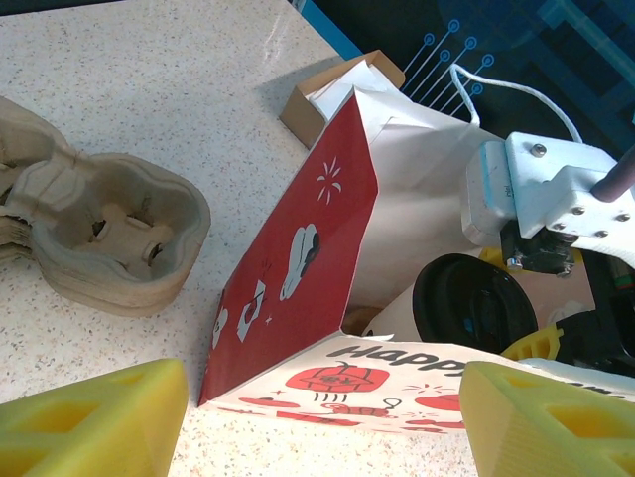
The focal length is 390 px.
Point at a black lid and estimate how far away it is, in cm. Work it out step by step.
Position in the image: (468, 303)
Endpoints: (413, 292), (534, 313)
Apparent span = √((534 - 413)² + (313 - 292)²) = 123 px
True span ≈ 7.9 cm
Distance = focal length · true span / apparent span = 390 · 7.9 / 123 = 25.0 cm
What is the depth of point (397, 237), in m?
0.277
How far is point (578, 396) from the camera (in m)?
0.070
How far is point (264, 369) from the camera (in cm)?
17.0
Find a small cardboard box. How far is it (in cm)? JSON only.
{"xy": [301, 116], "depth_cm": 48.5}
